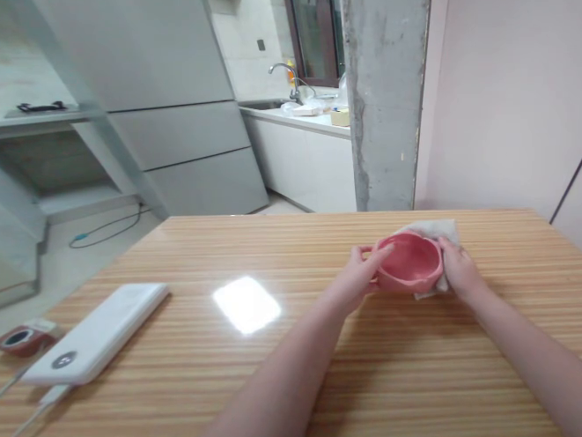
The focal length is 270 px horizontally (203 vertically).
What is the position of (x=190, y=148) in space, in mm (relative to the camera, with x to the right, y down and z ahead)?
(-492, -476, 1535)

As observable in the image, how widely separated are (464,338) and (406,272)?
12.6 centimetres

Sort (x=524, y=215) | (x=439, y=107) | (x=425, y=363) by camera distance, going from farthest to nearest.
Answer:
(x=439, y=107) → (x=524, y=215) → (x=425, y=363)

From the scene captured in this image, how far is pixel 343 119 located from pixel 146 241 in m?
0.820

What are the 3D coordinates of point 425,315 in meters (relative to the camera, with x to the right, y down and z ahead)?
(0.189, 0.182, 0.385)

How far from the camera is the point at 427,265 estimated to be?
403mm

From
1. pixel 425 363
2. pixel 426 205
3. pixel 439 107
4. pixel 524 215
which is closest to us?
pixel 425 363

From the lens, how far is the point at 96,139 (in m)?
1.870

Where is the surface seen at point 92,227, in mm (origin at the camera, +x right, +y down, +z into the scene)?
(-1268, 36, 2376)

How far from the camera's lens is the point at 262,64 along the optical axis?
2.024 meters

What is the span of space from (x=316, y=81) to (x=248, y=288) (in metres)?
1.940

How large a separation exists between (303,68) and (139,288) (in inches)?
82.30

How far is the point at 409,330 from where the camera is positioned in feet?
1.217

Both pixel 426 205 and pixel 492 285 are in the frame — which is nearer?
pixel 492 285

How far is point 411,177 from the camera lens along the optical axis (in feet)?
2.369

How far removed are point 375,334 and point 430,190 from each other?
1.907 feet

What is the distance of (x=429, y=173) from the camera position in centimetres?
72.9

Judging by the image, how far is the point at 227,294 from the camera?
0.570 m

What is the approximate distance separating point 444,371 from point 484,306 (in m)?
0.106

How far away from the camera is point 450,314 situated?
0.375 metres

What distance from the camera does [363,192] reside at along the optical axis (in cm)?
98.1

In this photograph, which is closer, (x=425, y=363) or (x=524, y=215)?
(x=425, y=363)
